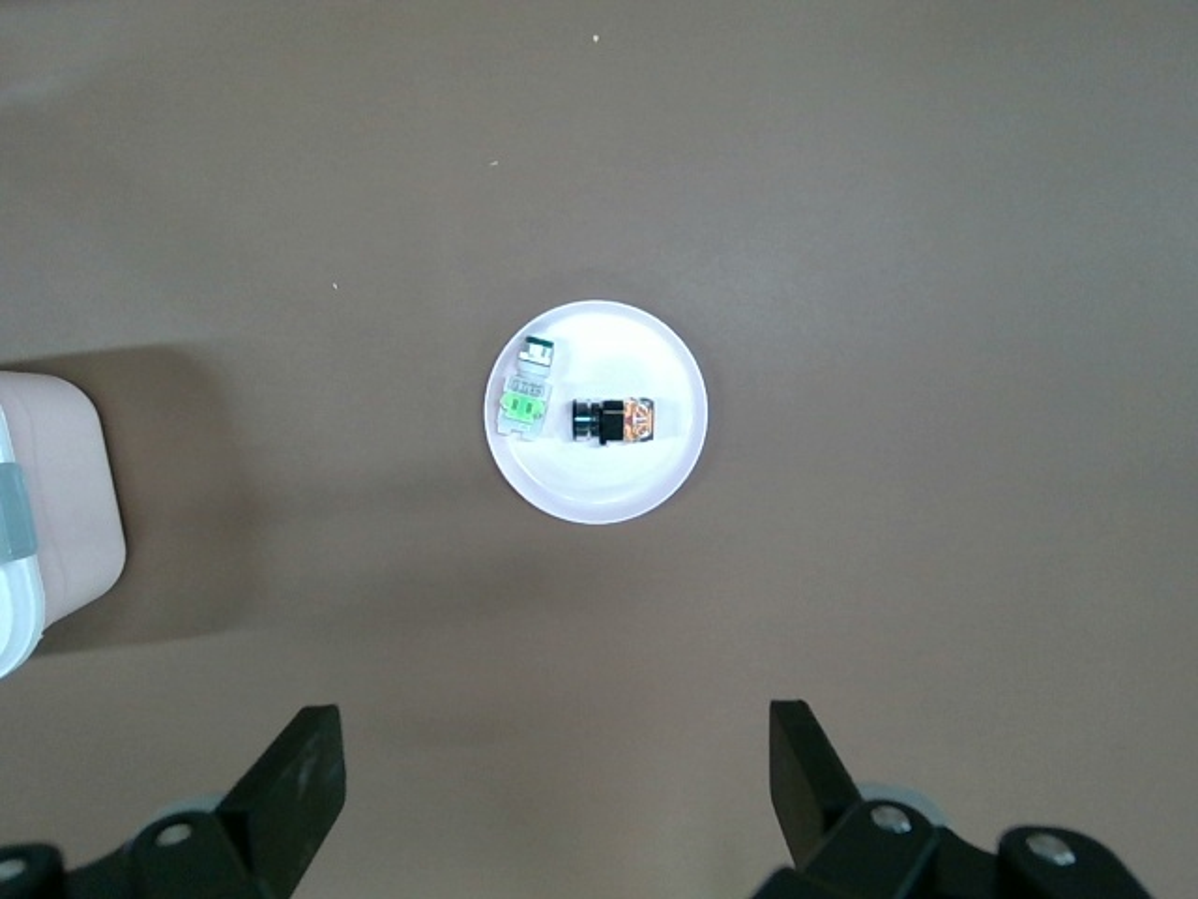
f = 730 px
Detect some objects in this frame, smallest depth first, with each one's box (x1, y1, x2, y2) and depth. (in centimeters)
white plastic container: [0, 373, 125, 678]; 53.1 cm
black and copper battery: [573, 397, 655, 446]; 59.1 cm
white round plate: [483, 300, 708, 524]; 60.8 cm

